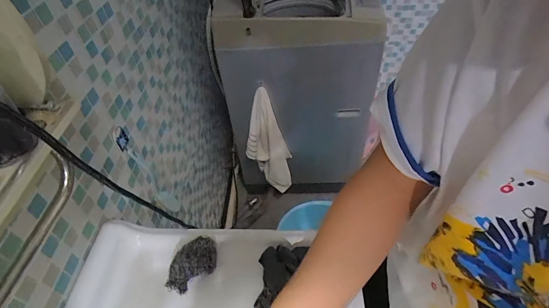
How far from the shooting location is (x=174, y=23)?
3.329 feet

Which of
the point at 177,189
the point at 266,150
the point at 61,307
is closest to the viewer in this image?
the point at 61,307

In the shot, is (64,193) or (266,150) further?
(266,150)

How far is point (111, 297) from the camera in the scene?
0.536 meters

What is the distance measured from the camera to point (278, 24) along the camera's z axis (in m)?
0.981

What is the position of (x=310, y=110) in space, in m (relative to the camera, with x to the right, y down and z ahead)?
(0.137, -0.166, 1.221)

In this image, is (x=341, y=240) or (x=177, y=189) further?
(x=177, y=189)

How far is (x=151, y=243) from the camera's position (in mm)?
600

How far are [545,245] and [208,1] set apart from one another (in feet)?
4.343

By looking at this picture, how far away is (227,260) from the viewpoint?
1.875 ft

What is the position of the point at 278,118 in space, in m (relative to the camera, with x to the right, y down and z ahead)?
(0.013, -0.136, 1.217)

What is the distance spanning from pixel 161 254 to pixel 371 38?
84.8cm

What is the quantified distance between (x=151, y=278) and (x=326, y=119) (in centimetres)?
91.4

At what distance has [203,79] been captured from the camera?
1282mm

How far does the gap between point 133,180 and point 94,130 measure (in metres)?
0.162

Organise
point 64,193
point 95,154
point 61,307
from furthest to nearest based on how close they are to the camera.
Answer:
point 95,154
point 61,307
point 64,193

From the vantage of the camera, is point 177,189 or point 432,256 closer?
point 432,256

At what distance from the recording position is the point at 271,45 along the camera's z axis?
3.451 ft

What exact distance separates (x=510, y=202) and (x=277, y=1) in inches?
52.46

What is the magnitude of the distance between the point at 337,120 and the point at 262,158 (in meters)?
0.344

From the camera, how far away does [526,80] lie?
0.657ft

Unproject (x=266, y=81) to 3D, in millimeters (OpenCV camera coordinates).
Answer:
(-29, -255, 1109)

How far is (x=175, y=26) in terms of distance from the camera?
3.379 ft
